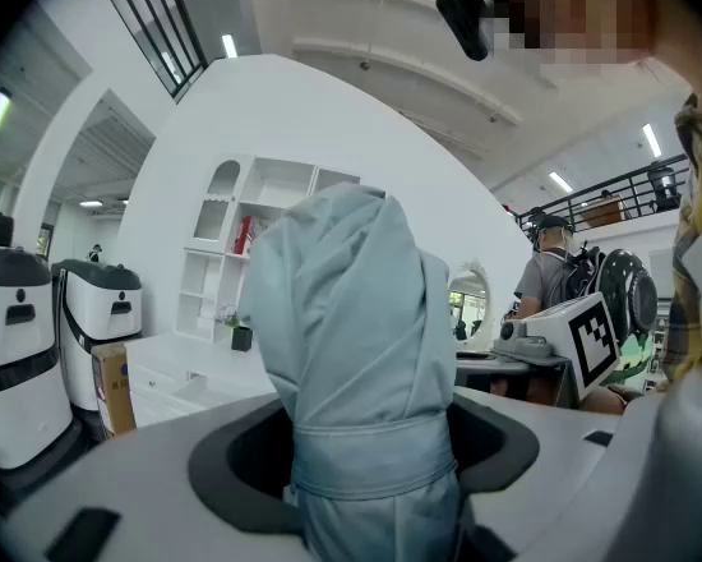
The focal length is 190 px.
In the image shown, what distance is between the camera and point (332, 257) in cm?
8.2

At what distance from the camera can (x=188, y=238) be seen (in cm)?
95.3

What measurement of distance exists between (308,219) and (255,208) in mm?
1222

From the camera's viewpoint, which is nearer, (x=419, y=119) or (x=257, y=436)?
(x=257, y=436)

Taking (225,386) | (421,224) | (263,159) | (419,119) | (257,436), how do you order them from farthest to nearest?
(419,119) > (421,224) > (263,159) > (225,386) > (257,436)

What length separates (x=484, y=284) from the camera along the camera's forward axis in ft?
4.75

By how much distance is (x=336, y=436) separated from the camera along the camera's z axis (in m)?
0.07

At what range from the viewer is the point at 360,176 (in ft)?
3.78

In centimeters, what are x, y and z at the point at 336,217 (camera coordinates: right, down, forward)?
(-0.7, -3.0, 9.0)

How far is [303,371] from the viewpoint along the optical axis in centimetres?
7.4

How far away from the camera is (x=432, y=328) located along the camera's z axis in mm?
80

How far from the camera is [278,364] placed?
0.08m

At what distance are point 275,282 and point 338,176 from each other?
4.227 ft

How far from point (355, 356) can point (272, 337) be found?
0.04 metres

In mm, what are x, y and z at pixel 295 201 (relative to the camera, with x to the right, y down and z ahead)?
(-403, -580, 1335)

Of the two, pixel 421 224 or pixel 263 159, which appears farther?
pixel 421 224

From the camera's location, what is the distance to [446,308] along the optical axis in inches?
3.36

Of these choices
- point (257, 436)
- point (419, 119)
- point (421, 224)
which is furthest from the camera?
point (419, 119)

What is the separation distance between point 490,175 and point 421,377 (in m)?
4.56

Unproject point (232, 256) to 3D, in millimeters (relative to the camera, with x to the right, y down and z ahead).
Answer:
(-666, -147, 1004)

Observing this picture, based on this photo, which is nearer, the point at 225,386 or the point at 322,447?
the point at 322,447

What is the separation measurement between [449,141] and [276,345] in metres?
4.42
